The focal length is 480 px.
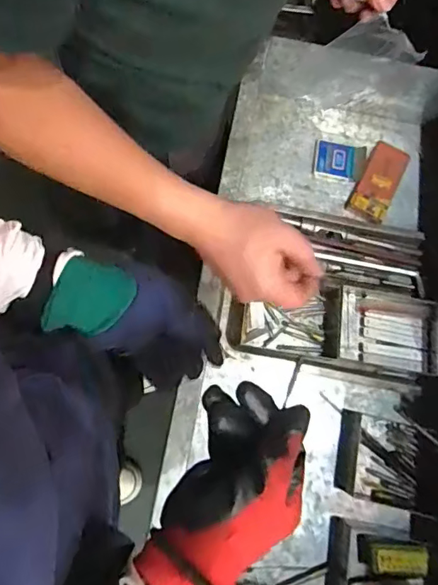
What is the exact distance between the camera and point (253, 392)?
14.87 inches

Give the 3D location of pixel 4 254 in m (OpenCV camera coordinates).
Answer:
(-0.173, -0.034, 0.382)

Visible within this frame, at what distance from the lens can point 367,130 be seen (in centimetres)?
85.7

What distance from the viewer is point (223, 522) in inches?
13.16

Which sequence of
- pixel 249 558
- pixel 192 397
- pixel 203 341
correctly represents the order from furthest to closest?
1. pixel 192 397
2. pixel 203 341
3. pixel 249 558

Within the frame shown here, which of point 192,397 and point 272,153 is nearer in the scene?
point 192,397

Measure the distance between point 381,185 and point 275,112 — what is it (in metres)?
0.23

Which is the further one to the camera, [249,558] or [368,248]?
[368,248]

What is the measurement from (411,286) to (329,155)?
0.852 ft

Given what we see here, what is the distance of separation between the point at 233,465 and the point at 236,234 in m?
0.17

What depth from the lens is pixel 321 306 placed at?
81.0 cm

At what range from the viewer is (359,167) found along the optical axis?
83.9cm

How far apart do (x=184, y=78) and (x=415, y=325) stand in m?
0.53

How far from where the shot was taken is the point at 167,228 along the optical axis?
1.307 feet

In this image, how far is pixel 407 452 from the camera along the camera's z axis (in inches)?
30.44

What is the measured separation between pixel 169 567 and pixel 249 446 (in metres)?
0.08

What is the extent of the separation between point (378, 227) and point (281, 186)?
0.17 metres

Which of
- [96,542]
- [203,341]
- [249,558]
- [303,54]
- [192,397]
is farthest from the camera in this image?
[303,54]

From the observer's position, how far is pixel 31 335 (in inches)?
18.52

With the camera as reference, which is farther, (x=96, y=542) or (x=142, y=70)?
(x=142, y=70)

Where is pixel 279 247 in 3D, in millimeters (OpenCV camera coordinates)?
(50, -42, 403)

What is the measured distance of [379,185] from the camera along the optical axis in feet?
2.71

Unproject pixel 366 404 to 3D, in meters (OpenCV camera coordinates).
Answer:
(0.218, 0.153, 0.784)
